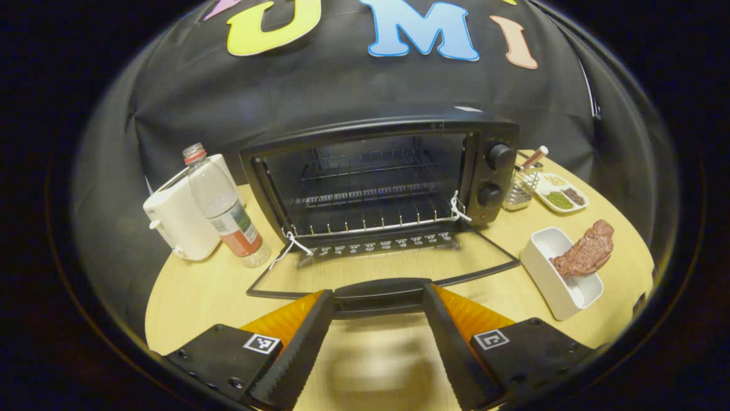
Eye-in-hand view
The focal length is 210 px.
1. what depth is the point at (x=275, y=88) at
421 millimetres
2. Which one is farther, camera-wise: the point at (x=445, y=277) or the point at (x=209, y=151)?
The point at (x=209, y=151)
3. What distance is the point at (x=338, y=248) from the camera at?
298 millimetres
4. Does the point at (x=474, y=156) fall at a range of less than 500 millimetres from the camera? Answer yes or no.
Yes
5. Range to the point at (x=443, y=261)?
246 millimetres
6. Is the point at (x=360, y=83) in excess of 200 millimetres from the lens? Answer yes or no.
Yes
